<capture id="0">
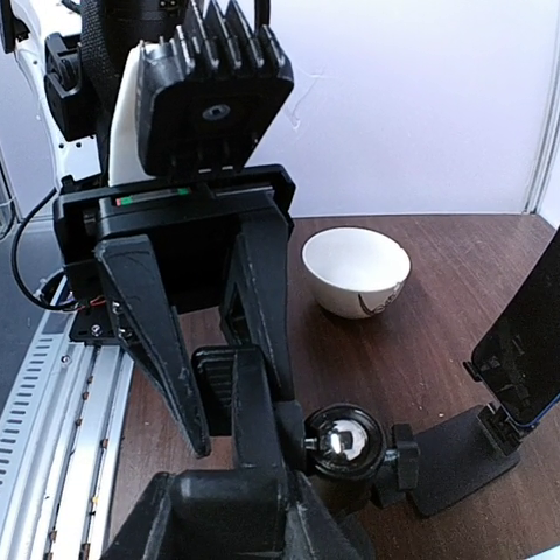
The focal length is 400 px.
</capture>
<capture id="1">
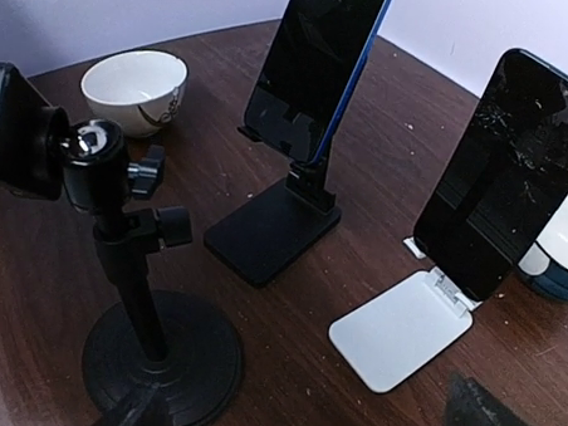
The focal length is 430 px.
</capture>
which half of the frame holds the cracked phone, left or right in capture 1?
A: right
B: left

A

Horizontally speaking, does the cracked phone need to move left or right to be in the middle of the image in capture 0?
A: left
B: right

A

